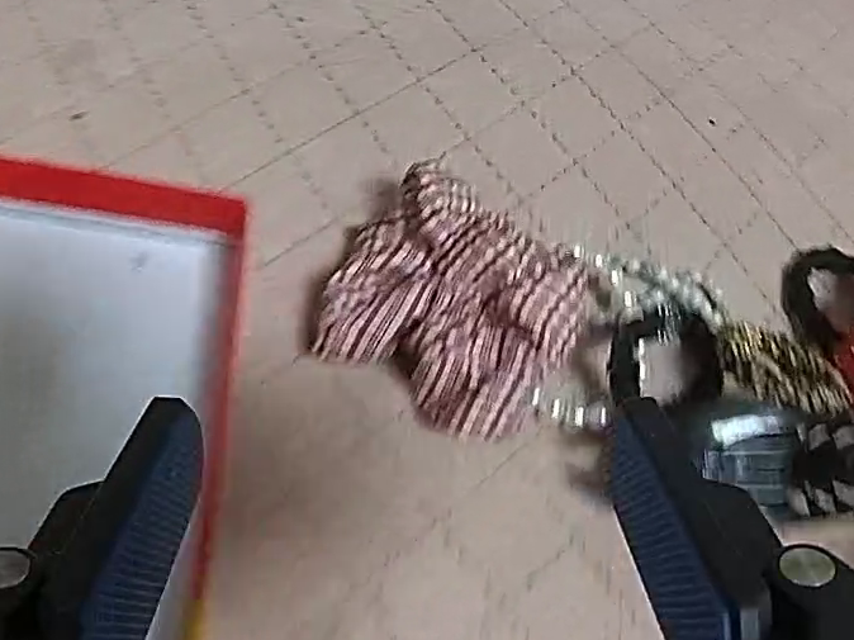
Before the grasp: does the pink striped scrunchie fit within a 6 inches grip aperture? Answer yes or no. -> Yes
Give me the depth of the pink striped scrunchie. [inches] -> About 9.7 inches
